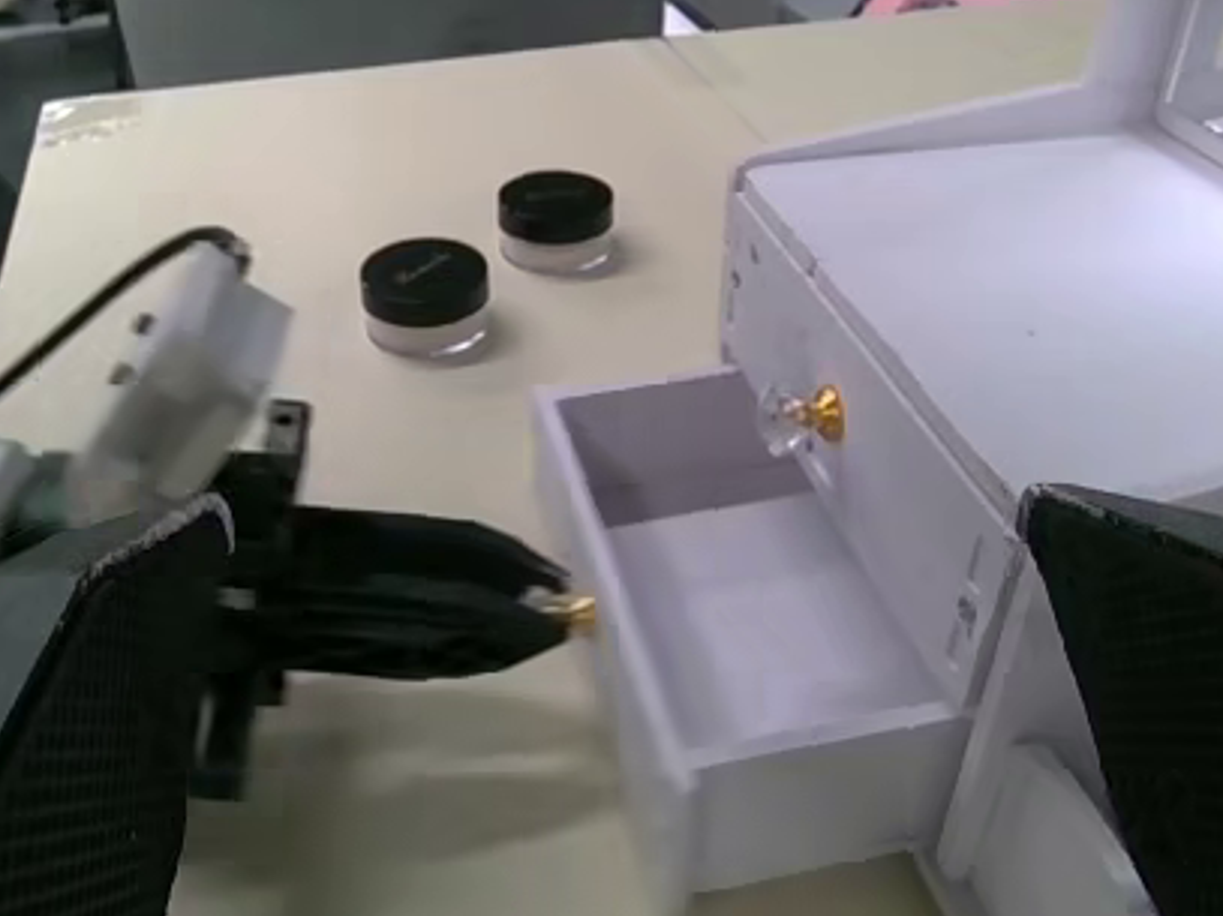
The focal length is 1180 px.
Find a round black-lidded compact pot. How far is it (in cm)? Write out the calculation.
Pixel: (425, 283)
Edges: (362, 297), (488, 297)
Apparent size = 488 − 362 = 126 px
Real size ≈ 5.2 cm
Depth = focal length × real size ÷ apparent size = 1180 × 5.2 ÷ 126 = 48.7 cm
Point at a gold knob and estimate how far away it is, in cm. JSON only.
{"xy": [818, 409], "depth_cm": 29.6}
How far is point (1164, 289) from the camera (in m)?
0.281
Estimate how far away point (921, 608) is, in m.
0.262
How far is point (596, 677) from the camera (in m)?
0.332
